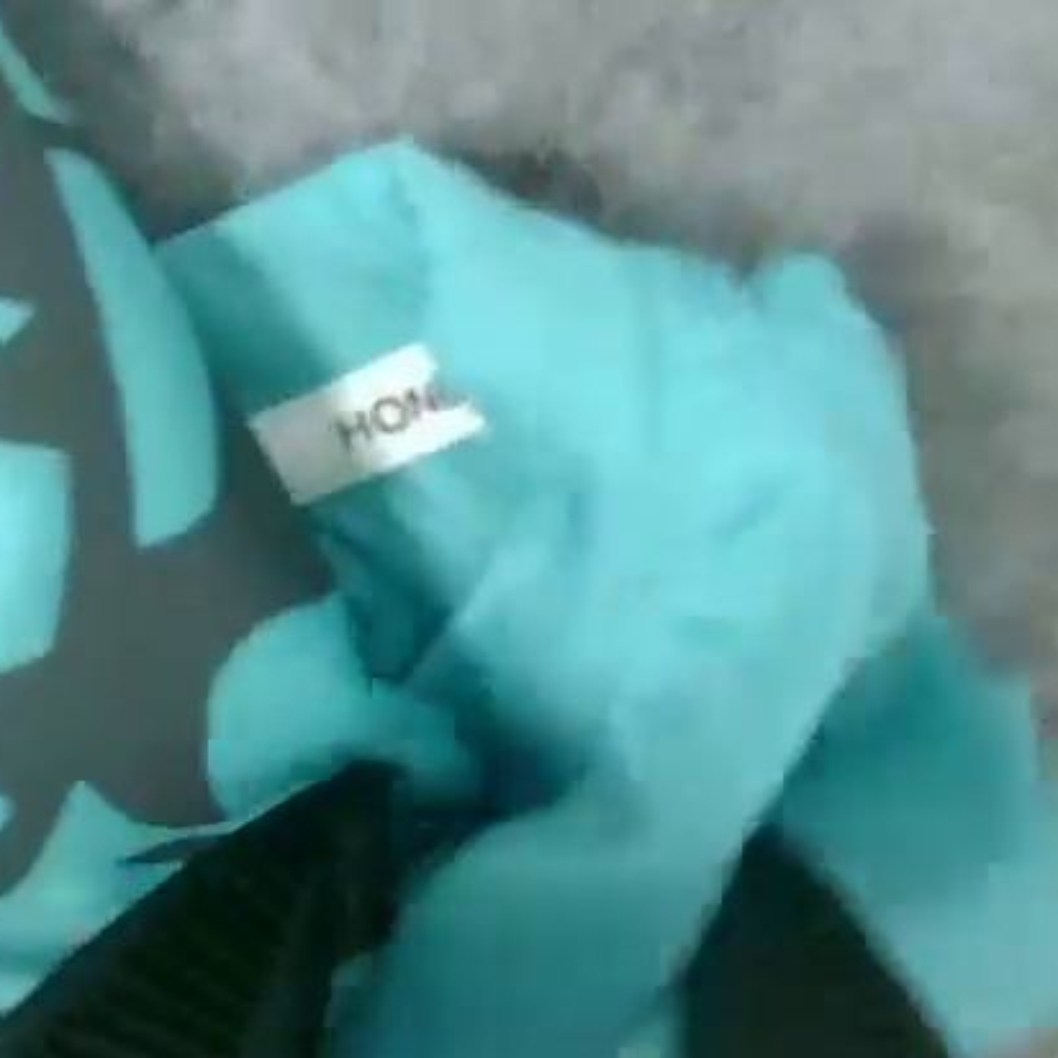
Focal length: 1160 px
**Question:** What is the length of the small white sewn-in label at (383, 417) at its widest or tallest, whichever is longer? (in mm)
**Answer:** Approx. 21 mm.

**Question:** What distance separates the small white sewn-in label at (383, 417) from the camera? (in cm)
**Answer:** Approx. 12.6 cm.

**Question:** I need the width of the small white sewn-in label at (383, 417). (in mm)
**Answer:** Approx. 11 mm.

